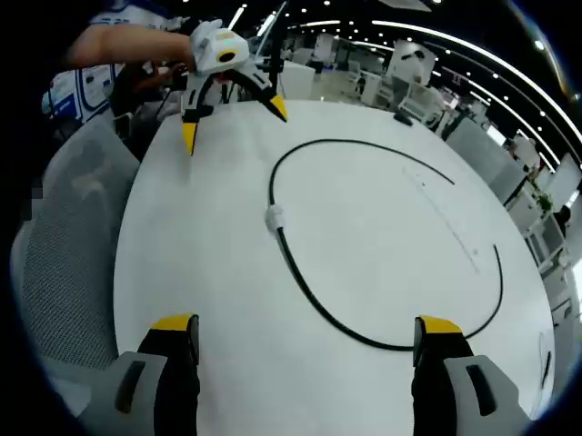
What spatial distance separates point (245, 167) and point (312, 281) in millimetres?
225

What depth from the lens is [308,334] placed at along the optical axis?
0.538 feet

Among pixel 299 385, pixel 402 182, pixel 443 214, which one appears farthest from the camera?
pixel 402 182

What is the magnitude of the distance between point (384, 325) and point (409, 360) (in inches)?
2.20

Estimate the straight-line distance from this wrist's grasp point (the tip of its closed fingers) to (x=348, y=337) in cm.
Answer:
7.9

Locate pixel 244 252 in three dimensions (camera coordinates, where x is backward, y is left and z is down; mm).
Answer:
(-215, 62, 31)

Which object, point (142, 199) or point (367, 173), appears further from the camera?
point (367, 173)

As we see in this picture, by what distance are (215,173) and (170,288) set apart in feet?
0.68

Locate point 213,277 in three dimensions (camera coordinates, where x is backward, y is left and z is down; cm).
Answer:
(-19.1, 9.2, 5.7)

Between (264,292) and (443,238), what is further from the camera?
(443,238)

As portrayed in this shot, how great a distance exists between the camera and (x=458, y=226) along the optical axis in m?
0.28

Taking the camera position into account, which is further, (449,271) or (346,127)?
(346,127)

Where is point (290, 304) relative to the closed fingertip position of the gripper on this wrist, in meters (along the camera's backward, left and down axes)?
(-0.057, 0.011, 0.019)

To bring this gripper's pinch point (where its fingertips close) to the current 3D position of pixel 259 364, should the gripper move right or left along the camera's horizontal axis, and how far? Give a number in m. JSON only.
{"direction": "left", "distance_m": 0.039}

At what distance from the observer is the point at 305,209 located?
0.875 ft

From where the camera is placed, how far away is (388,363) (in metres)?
0.14

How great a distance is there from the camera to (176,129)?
0.43m

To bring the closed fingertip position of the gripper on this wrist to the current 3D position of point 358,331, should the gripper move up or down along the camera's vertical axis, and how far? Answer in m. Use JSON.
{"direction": "down", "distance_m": 0.047}

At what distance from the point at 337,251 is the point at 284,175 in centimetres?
15.6

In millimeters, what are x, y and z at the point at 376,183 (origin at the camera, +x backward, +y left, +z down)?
(-325, -144, -75)

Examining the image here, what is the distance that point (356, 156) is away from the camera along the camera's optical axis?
0.38m

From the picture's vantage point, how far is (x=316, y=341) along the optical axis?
160 mm

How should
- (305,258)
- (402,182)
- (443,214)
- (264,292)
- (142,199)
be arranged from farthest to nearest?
(402,182) > (443,214) > (142,199) > (305,258) > (264,292)

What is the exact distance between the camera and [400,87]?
7.890 ft

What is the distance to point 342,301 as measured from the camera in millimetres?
188

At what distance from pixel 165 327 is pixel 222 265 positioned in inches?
4.93

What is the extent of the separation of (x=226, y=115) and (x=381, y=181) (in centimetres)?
47.2
